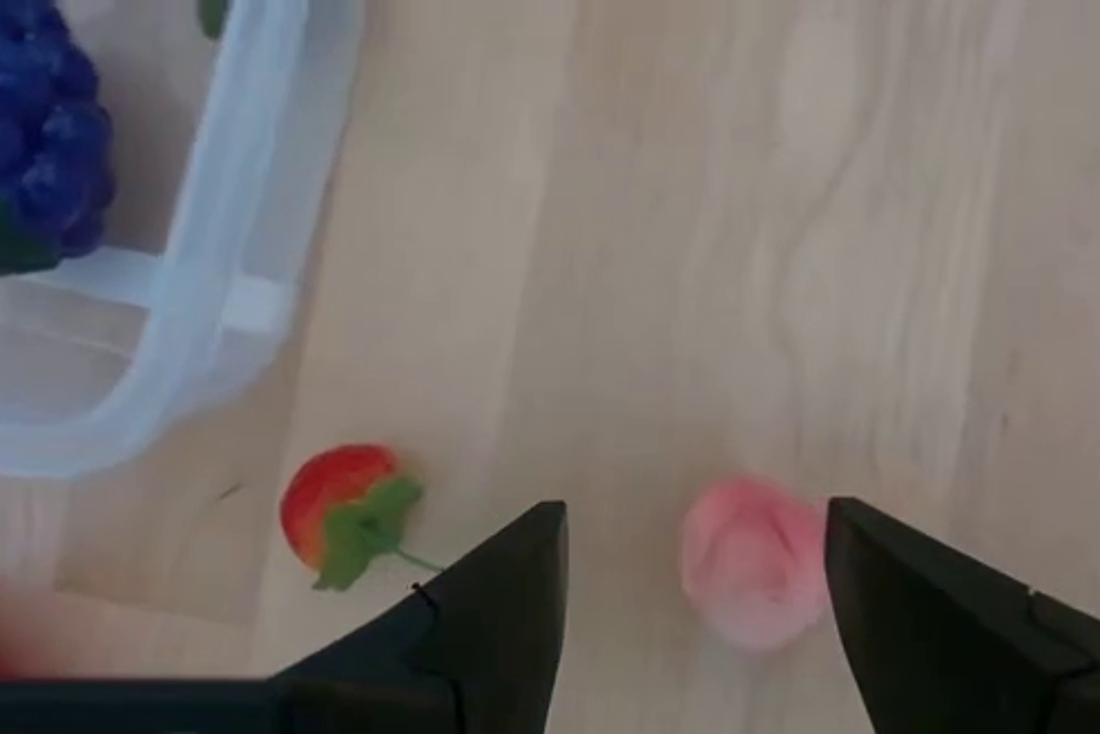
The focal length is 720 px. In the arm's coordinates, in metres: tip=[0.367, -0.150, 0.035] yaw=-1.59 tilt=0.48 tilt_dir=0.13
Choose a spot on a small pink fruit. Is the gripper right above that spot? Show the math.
Small pink fruit: at (753, 558)
Spot straight below the gripper: (690, 521)
Gap right in the picture: about 0.011 m
Gap up in the picture: about -0.006 m
Picture right, in the arm's axes = (cos(yaw), sin(yaw)) = (cos(-1.59), sin(-1.59)) = (-0.019, -1.000)
Picture up, in the arm's axes = (-sin(yaw), cos(yaw)) = (1.000, -0.019)
Move = gap right * picture right + gap up * picture up = 0.011 * (-0.019, -1.000) + (-0.006) * (1.000, -0.019) = (-0.006, -0.011) m
New position = tip + move = (0.367, -0.150) + (-0.006, -0.011) = (0.361, -0.161) m
Length of the move = sqrt((-0.006)^2 + (-0.011)^2) = 0.013 m
Lined up (within 0.02 m)? 0.013 < 0.02, so yes
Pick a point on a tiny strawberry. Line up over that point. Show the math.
Tiny strawberry: at (344, 514)
Spot straight below the gripper: (690, 521)
Gap right in the picture: about -0.066 m
Gap up in the picture: about 0.001 m
Picture right, in the arm's axes = (cos(yaw), sin(yaw)) = (cos(-1.59), sin(-1.59)) = (-0.019, -1.000)
Picture up, in the arm's axes = (-sin(yaw), cos(yaw)) = (1.000, -0.019)
Move = gap right * picture right + gap up * picture up = -0.066 * (-0.019, -1.000) + 0.001 * (1.000, -0.019) = (0.002, 0.066) m
New position = tip + move = (0.367, -0.150) + (0.002, 0.066) = (0.369, -0.084) m
Length of the move = sqrt(0.002^2 + 0.066^2) = 0.066 m
Lined up already (within 0.02 m)? 0.066 >= 0.02, so no
